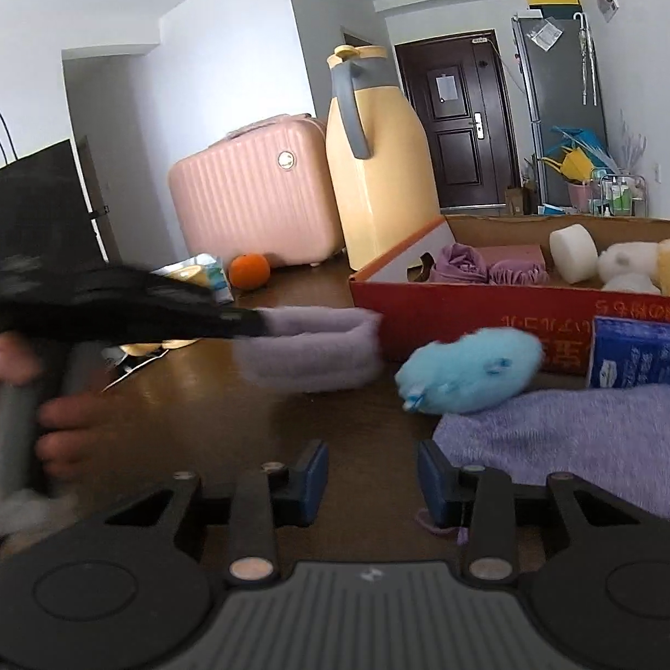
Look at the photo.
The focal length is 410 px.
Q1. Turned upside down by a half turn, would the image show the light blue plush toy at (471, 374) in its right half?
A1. no

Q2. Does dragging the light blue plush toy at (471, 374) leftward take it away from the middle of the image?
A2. no

